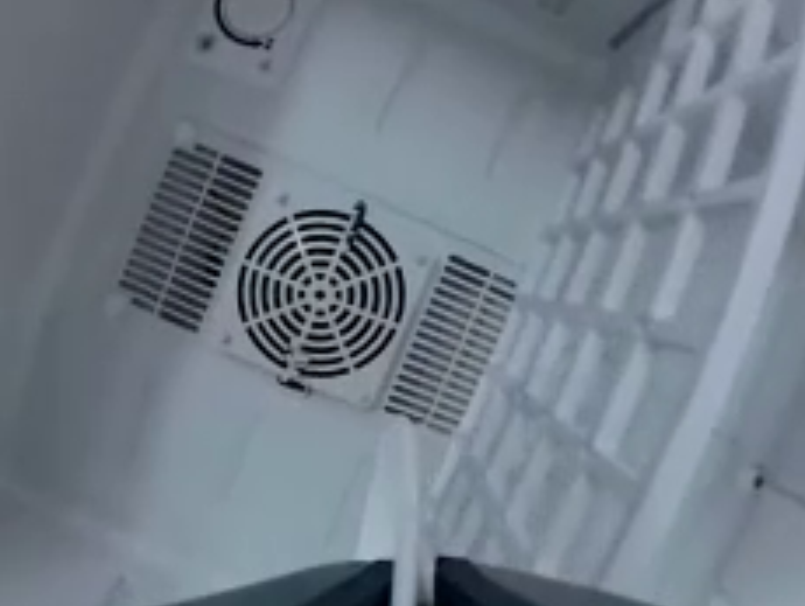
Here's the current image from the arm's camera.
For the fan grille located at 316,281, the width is 7.9 centimeters.
